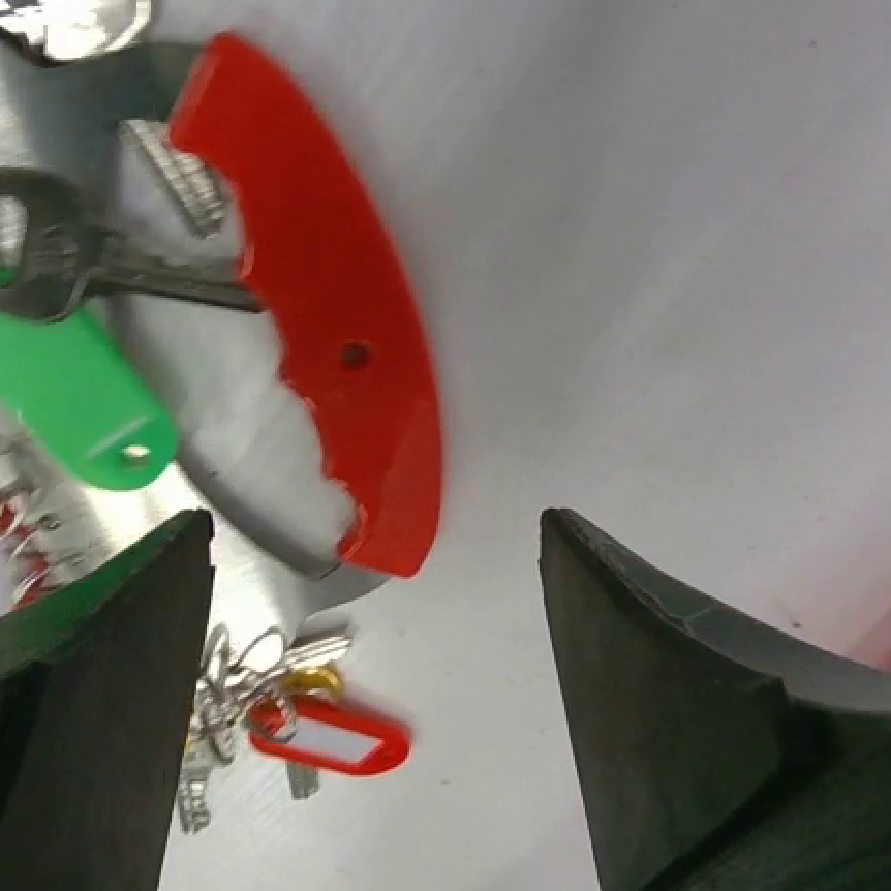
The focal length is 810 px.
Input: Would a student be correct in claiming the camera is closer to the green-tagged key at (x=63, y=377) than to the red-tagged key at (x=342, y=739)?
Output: yes
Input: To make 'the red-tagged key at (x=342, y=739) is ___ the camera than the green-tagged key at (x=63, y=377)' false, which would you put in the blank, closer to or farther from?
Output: closer to
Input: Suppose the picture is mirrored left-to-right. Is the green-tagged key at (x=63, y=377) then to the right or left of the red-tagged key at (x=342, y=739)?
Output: right
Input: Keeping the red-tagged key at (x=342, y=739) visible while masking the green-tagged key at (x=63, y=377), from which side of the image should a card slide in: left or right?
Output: left
